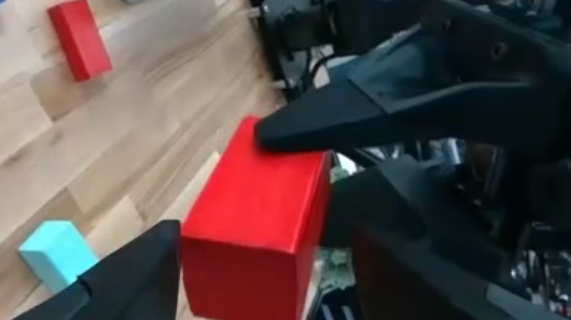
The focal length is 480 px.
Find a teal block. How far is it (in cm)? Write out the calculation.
Location: (56, 252)
Edge pixels: (34, 271), (81, 234)
Span in pixels = sqrt((81 - 34)^2 + (271 - 234)^2) = 60 px
True span ≈ 4.0 cm
Depth = focal length * true span / span in pixels = 480 * 4.0 / 60 = 32.0 cm
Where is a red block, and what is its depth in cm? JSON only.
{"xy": [253, 224], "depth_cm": 11.9}
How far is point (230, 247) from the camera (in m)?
0.115
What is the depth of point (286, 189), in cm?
13.0
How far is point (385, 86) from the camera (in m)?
0.153
